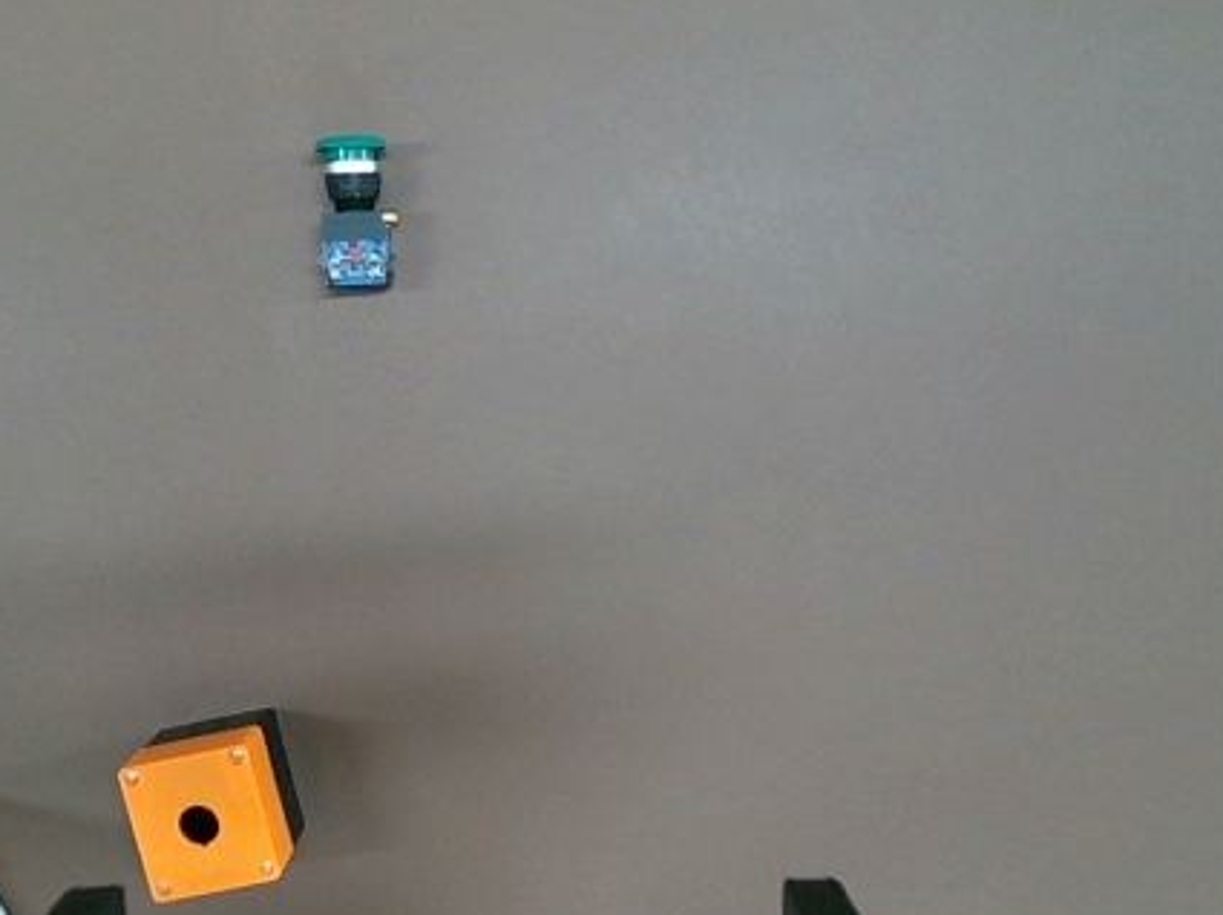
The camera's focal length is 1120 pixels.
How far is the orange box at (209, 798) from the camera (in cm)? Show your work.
Actual span ~ 9.1 cm
Opposite edges: (192, 726), (232, 888)
Apparent span = sqrt((232 - 192)**2 + (888 - 726)**2) = 167 px
Distance from the camera = focal length * actual span / apparent span = 1120 * 9.1 / 167 = 61.0 cm
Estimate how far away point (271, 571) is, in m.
0.64
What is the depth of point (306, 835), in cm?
66.0
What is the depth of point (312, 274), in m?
0.61
